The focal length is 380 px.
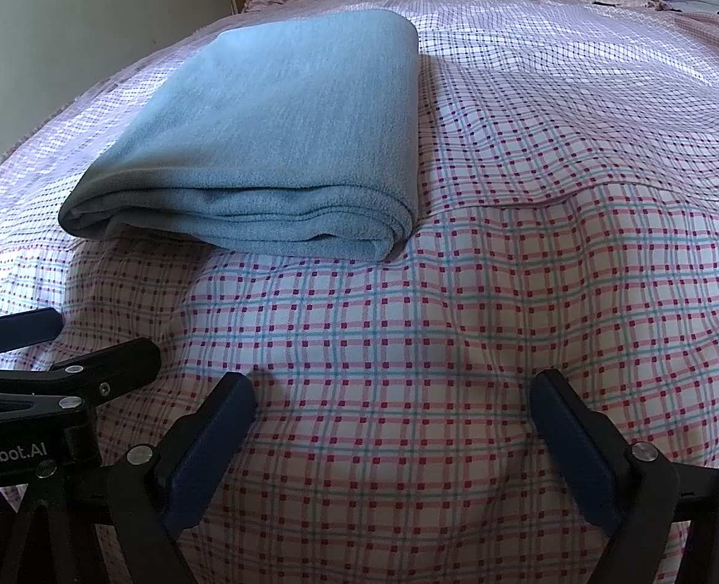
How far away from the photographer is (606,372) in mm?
90

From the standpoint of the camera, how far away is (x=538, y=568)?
6.6 centimetres

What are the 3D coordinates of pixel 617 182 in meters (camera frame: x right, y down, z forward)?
(0.095, -0.040, 0.112)

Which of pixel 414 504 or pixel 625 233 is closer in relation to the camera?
pixel 414 504

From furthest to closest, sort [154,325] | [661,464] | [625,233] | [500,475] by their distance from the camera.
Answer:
[154,325] → [625,233] → [500,475] → [661,464]

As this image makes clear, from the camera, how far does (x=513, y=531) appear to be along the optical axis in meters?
0.07

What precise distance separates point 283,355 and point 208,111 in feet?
0.39

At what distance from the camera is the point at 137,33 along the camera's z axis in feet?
5.60

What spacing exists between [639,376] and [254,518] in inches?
4.57

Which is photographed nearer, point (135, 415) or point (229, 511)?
point (229, 511)

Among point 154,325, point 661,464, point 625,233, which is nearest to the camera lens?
point 661,464

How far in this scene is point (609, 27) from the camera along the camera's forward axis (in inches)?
12.48

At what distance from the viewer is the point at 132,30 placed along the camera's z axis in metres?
1.66

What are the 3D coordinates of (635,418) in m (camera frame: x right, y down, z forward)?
(0.075, 0.036, 0.079)

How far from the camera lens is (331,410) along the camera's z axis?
0.10 meters

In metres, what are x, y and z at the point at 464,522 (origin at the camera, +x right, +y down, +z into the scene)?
(0.024, 0.058, 0.078)

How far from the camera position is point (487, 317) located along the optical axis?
0.351 ft

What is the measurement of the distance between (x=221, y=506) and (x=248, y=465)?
16mm

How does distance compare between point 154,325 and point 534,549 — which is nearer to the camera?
point 534,549

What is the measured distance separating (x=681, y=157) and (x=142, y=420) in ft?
0.84

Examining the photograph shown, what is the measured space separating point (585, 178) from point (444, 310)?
77mm

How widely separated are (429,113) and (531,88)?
0.07 m

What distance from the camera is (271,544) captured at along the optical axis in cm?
8.3
